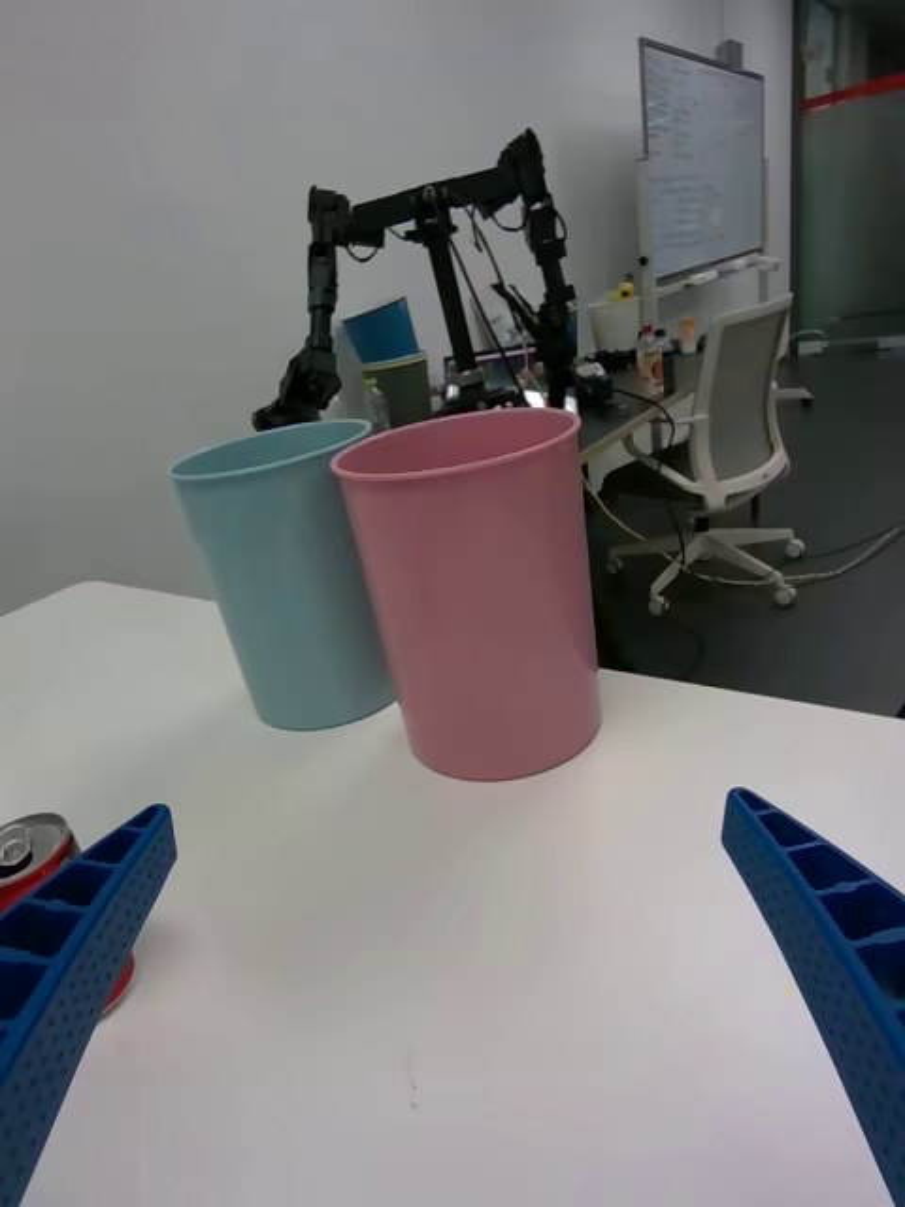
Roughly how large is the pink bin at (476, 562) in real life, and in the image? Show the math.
Real span ~ 26.7 cm
Edge pixels: (451, 417), (511, 778)
Span in the image = sqrt((511 - 451)**2 + (778 - 417)**2) = 366 px
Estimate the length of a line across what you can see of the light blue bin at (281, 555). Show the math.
Real span ~ 26.3 cm
Edge pixels: (267, 432), (295, 729)
Span in the image = sqrt((295 - 267)**2 + (729 - 432)**2) = 298 px
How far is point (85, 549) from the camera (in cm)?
162.6
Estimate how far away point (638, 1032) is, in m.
0.327
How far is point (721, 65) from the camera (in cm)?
353.5
